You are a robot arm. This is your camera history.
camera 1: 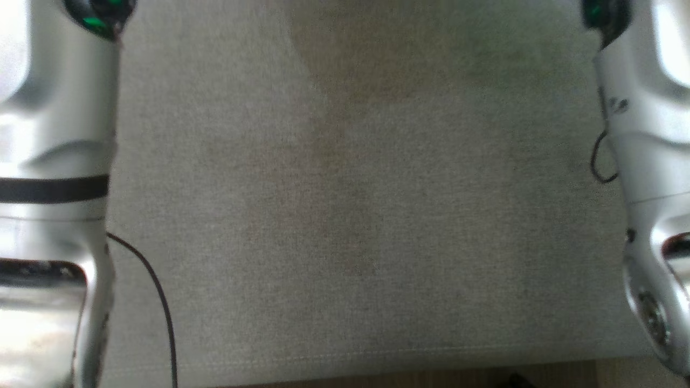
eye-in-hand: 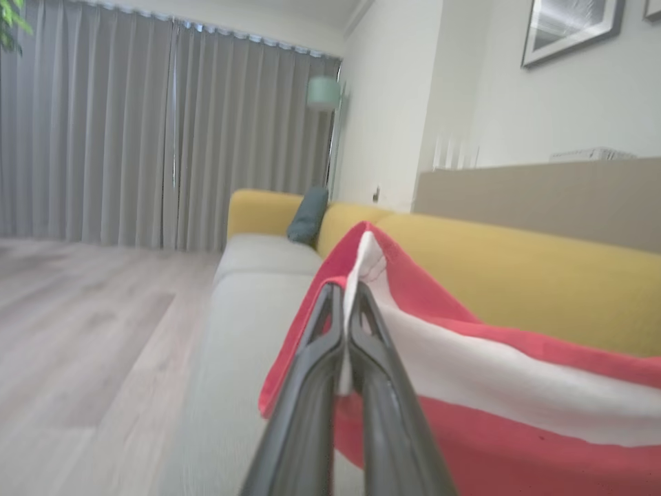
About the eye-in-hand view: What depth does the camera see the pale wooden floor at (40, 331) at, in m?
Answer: About 1.40 metres from the camera.
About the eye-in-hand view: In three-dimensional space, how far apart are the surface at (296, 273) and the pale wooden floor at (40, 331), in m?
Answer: roughly 1.10 metres
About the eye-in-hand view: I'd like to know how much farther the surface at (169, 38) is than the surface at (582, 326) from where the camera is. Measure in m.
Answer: Close to 2.56 metres.
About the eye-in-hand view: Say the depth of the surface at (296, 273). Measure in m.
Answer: Roughly 1.44 metres from the viewpoint.
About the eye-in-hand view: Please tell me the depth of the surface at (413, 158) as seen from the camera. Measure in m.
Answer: About 1.80 metres.
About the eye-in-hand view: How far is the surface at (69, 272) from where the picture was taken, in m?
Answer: I'd say 2.22 metres.
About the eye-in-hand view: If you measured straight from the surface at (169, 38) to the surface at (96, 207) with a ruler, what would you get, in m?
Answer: Around 1.66 metres.
